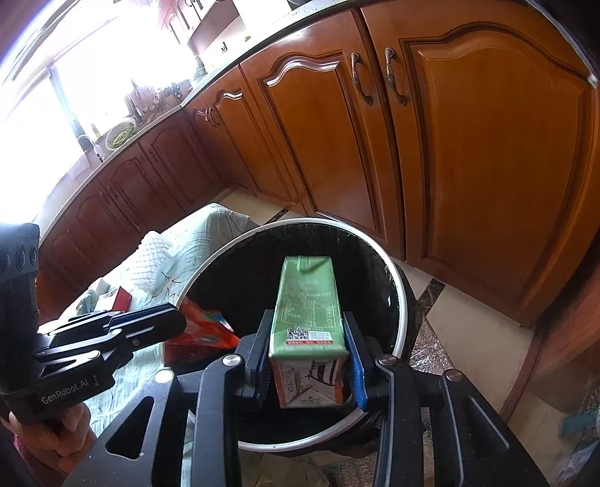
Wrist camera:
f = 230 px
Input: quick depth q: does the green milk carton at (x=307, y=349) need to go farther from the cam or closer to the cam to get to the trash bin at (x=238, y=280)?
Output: farther
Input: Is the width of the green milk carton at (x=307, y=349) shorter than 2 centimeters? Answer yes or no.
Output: no
